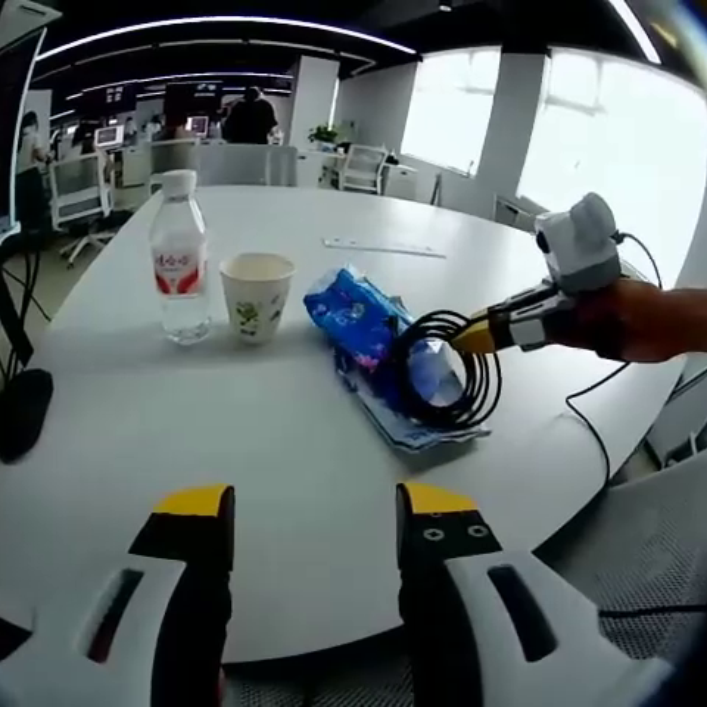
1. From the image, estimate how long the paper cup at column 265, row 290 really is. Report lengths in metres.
I make the paper cup at column 265, row 290 about 0.095 m.
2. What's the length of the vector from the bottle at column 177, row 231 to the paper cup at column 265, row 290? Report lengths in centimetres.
Around 9.9 cm.
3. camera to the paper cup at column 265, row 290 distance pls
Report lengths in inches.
The depth is 11.2 in.
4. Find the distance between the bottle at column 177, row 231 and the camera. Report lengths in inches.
That's 9.3 in.
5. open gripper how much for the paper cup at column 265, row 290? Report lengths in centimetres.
I'd say 5.9 cm.
